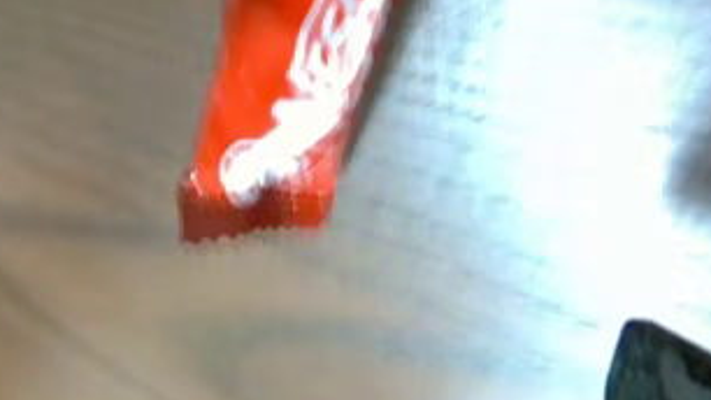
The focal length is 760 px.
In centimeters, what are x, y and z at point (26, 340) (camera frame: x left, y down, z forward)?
(11.2, 4.9, 24.8)

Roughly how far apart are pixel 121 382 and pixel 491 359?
0.128m

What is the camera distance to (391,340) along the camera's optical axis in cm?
15.9

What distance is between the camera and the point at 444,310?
0.148 m

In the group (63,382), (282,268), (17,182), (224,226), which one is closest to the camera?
(224,226)

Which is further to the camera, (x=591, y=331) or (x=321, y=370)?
(x=321, y=370)

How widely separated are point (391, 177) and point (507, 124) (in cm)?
2.4

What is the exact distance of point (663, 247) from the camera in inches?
4.72

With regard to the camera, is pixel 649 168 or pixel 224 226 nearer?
pixel 649 168

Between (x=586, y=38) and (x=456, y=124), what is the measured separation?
0.024m

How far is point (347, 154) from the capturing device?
5.35 inches

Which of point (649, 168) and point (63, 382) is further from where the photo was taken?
point (63, 382)

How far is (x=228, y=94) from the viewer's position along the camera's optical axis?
11.6 centimetres

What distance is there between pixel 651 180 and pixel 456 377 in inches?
2.40

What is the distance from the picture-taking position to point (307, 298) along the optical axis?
16.4 centimetres

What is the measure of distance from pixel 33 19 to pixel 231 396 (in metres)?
0.110

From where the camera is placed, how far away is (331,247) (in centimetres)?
15.2

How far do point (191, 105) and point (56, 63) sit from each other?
3.7 centimetres

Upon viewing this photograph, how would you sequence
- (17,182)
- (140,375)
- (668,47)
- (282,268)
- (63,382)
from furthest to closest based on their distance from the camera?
(63,382) > (140,375) > (17,182) > (282,268) > (668,47)

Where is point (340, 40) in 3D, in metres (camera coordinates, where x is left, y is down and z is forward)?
(0.002, -0.022, 0.105)

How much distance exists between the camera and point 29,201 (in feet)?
0.643

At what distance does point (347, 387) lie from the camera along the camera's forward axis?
176mm

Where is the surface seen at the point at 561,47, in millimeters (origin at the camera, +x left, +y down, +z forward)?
(-27, -21, 108)
